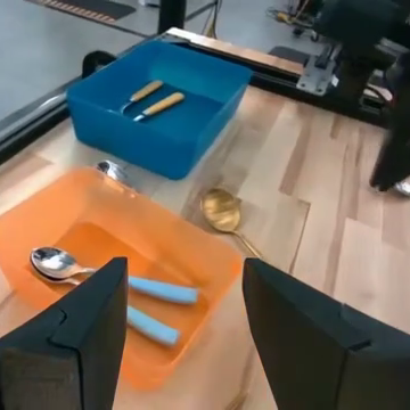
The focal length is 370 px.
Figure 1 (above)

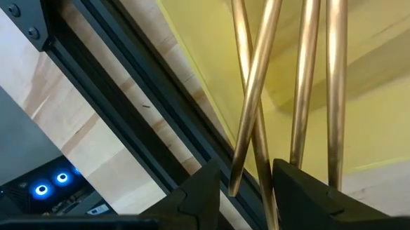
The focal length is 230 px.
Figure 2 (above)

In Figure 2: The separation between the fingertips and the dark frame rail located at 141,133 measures 12 centimetres.
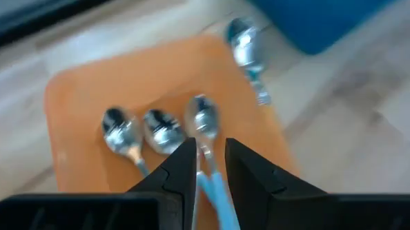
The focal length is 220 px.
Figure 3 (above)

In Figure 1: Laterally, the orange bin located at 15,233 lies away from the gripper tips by 13 centimetres left.
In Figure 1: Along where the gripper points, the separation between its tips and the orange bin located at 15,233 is 21 centimetres.
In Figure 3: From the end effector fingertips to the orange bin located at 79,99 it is 11 centimetres.
